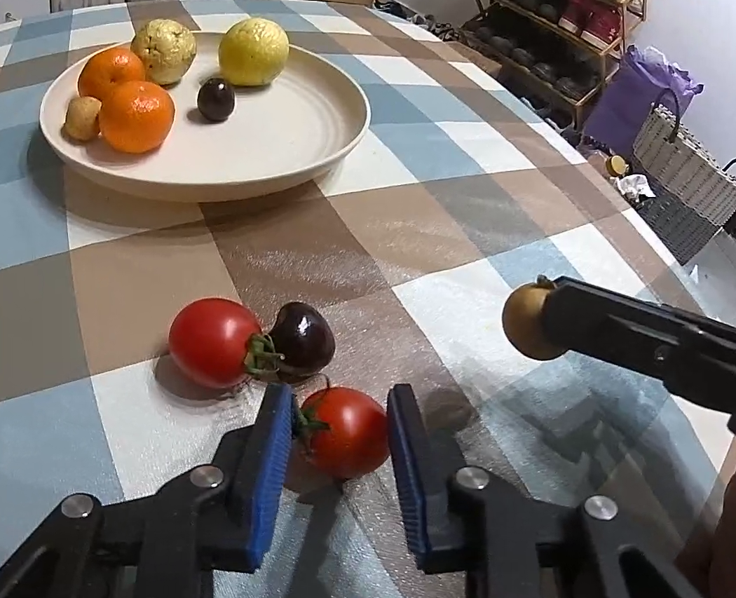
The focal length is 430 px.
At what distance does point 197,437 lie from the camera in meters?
0.130

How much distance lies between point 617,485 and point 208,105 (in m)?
0.295

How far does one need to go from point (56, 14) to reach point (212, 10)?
0.639 feet

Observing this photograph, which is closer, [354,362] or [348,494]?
[348,494]

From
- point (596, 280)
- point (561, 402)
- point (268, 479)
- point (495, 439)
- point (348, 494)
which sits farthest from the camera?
point (596, 280)

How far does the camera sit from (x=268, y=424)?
0.320 feet

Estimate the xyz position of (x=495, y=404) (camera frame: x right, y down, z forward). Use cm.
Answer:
(5.4, 4.4, 17.2)

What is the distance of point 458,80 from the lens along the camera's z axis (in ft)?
1.320

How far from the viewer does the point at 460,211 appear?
25.0 centimetres

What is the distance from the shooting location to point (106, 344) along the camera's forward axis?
0.138 metres

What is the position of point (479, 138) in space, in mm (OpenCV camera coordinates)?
(91, -128, 323)

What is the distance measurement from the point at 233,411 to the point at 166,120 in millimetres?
151

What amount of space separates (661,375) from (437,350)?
0.095m

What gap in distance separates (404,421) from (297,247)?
113 millimetres

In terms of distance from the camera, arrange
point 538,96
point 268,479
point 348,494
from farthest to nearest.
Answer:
point 538,96 → point 348,494 → point 268,479

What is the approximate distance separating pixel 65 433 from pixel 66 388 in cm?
1.7

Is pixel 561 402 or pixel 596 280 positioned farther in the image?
pixel 596 280

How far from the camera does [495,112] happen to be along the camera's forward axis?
1.224ft

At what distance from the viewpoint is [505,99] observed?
40.9cm

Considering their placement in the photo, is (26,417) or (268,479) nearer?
(268,479)

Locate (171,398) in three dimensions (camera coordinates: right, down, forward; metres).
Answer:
(-0.067, 0.035, 0.135)

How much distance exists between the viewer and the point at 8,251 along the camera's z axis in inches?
5.63

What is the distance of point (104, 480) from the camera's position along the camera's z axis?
110 mm
